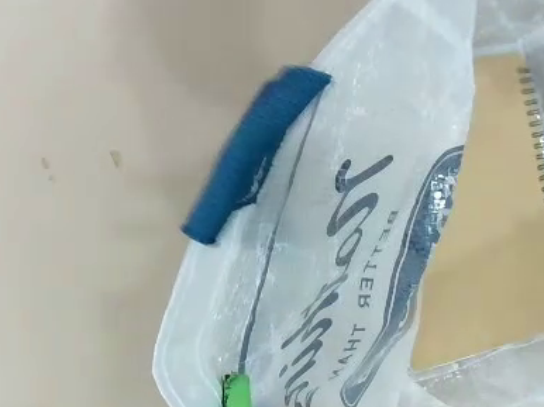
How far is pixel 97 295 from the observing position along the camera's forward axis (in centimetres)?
36.3

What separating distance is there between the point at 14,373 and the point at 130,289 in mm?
125

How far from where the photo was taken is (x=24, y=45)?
0.357 meters

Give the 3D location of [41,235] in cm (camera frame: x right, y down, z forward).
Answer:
(-17.4, 2.2, 36.0)

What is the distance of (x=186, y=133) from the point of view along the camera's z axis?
0.365 m

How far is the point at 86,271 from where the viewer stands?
1.188 feet

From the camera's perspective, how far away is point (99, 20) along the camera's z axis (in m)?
0.360

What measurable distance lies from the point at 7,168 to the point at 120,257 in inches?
4.51

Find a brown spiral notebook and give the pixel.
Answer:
(492, 230)

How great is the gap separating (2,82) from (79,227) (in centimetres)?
13.4

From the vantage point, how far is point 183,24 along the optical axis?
0.364 m

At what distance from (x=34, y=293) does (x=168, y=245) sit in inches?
4.47

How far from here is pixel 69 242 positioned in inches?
14.22

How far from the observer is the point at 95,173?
1.187 feet

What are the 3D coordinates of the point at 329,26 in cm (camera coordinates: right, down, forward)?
(4.4, -13.3, 36.8)
